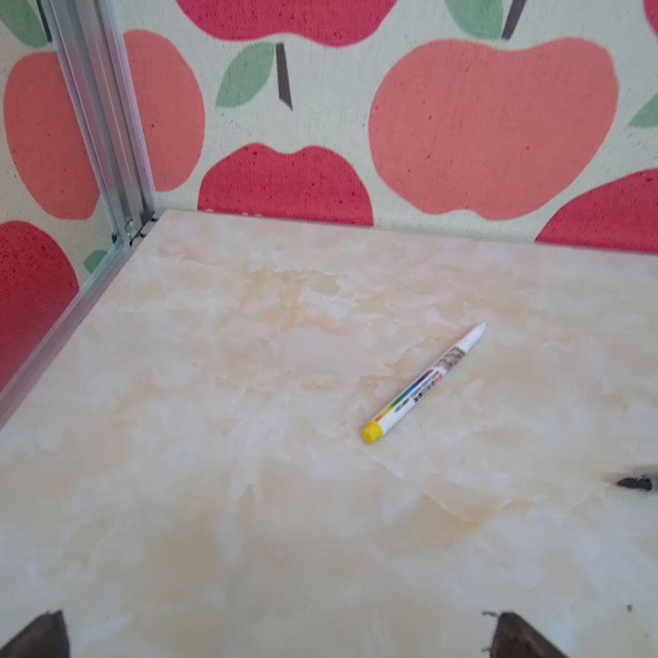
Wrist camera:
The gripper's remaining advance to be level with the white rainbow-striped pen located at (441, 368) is 0.189 m.
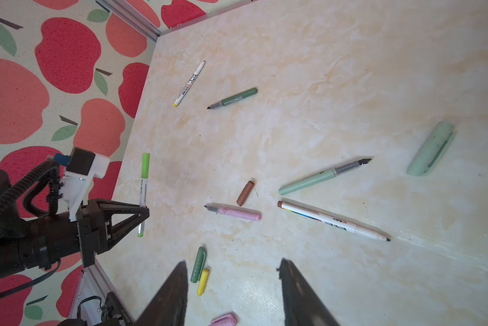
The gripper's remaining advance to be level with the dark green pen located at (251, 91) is 0.313 m.
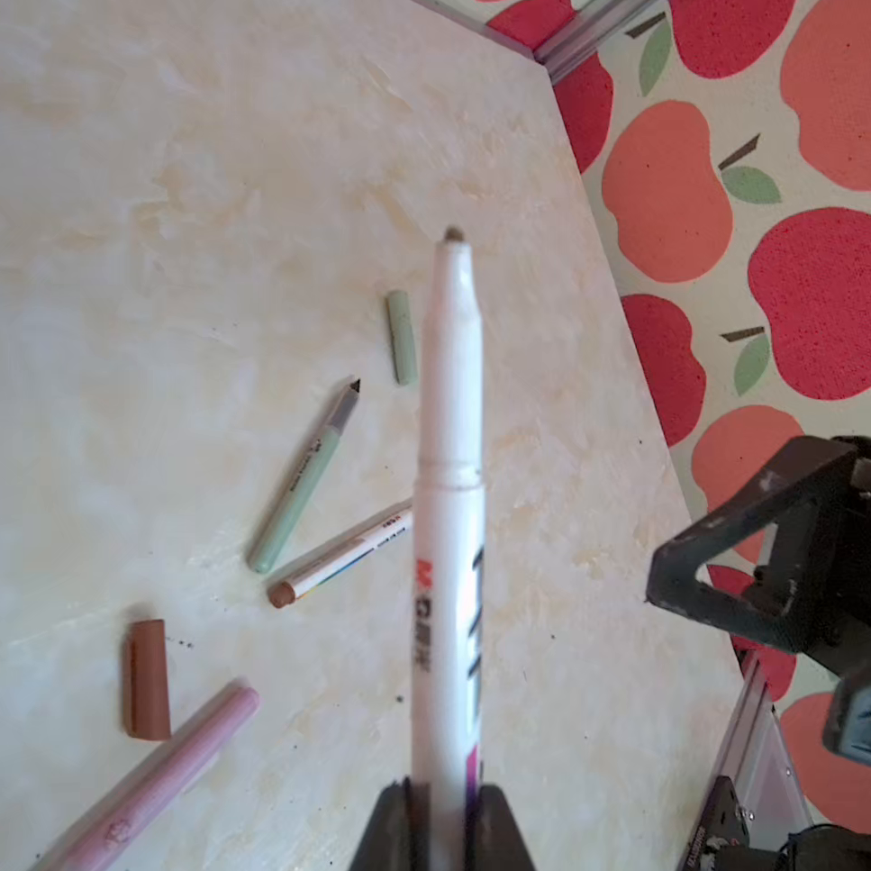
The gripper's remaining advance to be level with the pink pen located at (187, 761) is 0.100 m.
